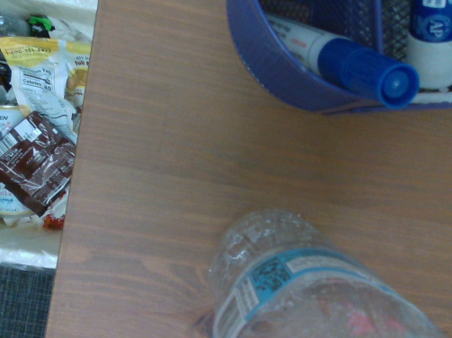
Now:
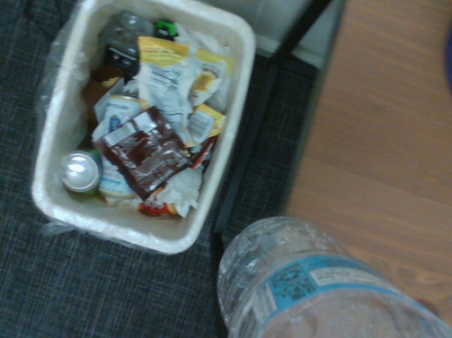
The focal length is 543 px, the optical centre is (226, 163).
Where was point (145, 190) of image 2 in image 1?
[41, 204]
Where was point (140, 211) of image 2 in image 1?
[46, 226]
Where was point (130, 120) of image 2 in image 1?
[11, 130]
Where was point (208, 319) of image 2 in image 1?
hidden
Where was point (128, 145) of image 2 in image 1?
[14, 158]
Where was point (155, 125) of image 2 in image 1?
[39, 131]
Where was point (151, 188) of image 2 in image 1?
[47, 201]
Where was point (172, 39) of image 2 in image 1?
[47, 34]
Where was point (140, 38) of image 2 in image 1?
[0, 39]
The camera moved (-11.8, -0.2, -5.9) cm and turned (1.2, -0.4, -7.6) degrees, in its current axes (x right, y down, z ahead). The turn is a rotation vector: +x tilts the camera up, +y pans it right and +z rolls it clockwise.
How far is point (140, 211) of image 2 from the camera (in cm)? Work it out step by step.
Same point in image 1: (46, 226)
Lens distortion: small
With the camera's turn undone = (46, 226) rotated by (-1.2, 0.4, 7.6) degrees = (42, 213)
Shift in x = 42 - 140 = -98 px
Pixels from centre = 42 - 226 = -184 px
Depth = (focal length * move right - pixels from centre * move ahead) / shift = (543 * (-11.8) - (-184) * (-5.9)) / (-98) = (-6407.4 - 1085.6) / (-98) = -7493 / (-98) = 76.5 cm
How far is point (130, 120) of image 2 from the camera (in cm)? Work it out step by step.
Same point in image 1: (11, 130)
Lens distortion: small
With the camera's turn undone = (11, 130) rotated by (-1.2, 0.4, 7.6) degrees = (21, 114)
Shift in x = 21 - 130 = -109 px
Pixels from centre = 21 - 226 = -205 px
Depth = (focal length * move right - pixels from centre * move ahead) / shift = (543 * (-11.8) - (-205) * (-5.9)) / (-109) = (-6407.4 - 1209.5) / (-109) = -7616.9 / (-109) = 69.9 cm
